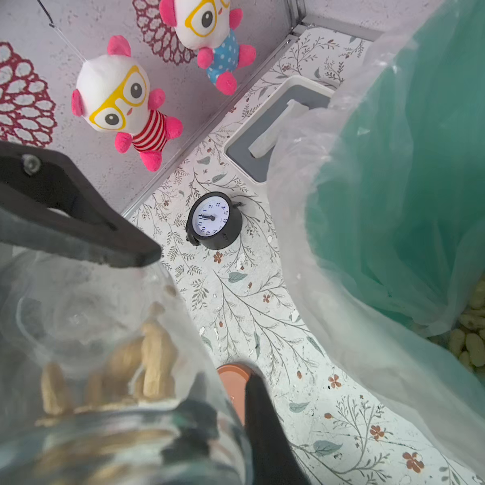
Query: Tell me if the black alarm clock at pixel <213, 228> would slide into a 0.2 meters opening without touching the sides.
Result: yep
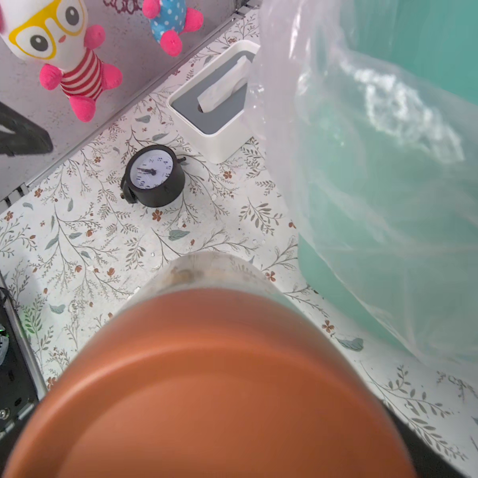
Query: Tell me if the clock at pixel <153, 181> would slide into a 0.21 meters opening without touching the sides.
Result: yep
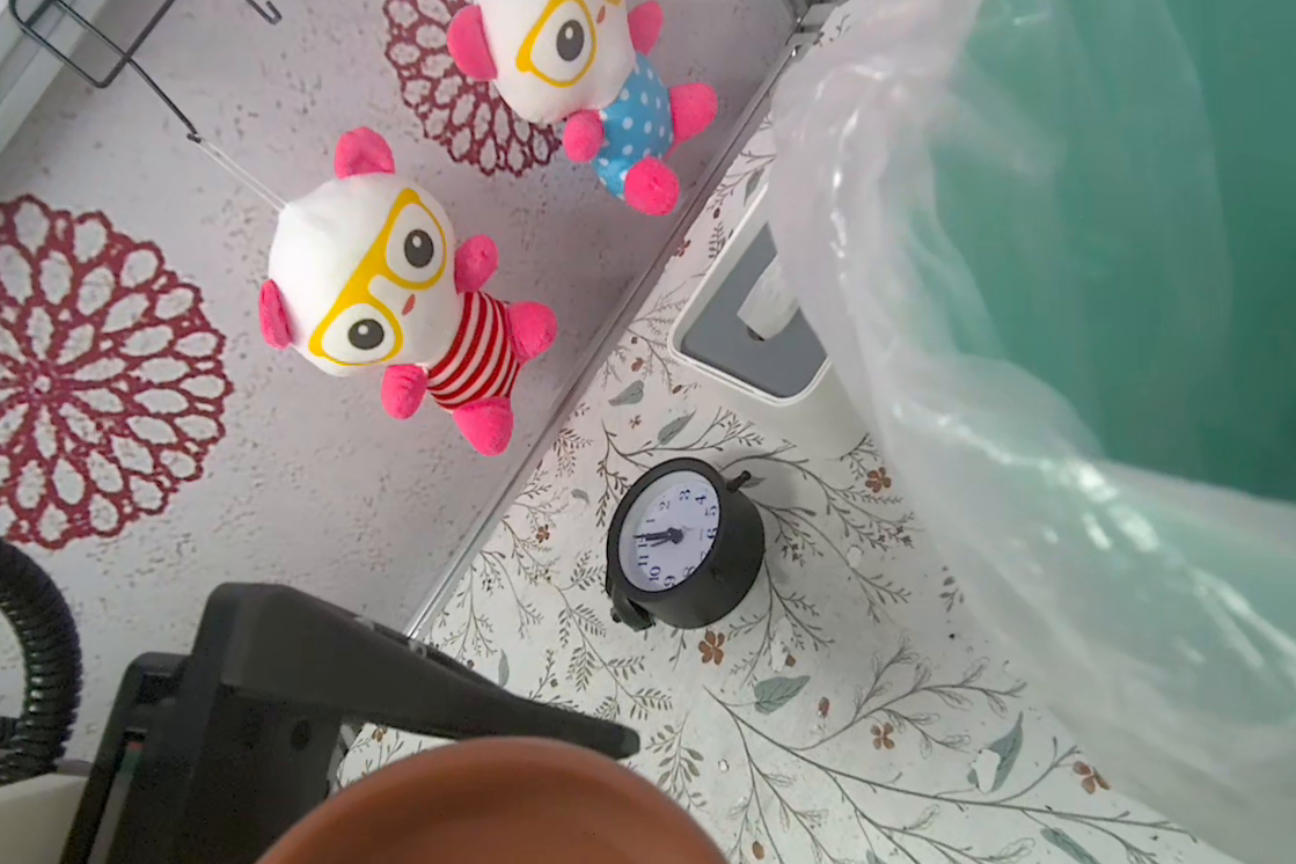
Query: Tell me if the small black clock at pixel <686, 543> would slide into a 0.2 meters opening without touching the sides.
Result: yep
